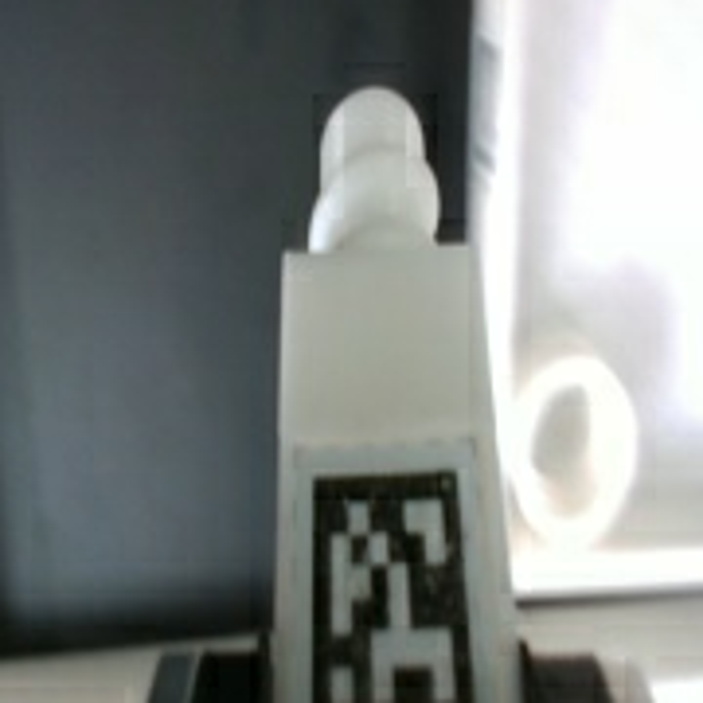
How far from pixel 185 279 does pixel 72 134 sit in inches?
1.69

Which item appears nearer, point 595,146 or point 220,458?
point 595,146

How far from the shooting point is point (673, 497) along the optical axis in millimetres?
205

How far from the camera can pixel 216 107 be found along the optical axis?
0.194 metres

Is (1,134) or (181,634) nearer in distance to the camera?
(1,134)

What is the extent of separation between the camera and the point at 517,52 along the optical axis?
18.6 cm

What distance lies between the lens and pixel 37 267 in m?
0.204

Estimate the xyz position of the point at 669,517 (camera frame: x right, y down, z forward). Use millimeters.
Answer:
(106, 31, 206)

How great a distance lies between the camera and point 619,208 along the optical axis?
0.627 feet

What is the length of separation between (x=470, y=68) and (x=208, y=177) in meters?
0.084

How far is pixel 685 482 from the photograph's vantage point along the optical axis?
0.204 m

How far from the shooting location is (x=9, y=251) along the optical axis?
204mm

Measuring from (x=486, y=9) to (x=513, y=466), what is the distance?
0.082 m

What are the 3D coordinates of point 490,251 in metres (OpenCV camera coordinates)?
(0.044, -0.018, 0.195)

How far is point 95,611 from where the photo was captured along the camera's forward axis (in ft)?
0.729

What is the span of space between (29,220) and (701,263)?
0.213 m

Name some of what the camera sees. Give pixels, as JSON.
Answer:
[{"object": "tagged leg", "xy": [384, 408]}]
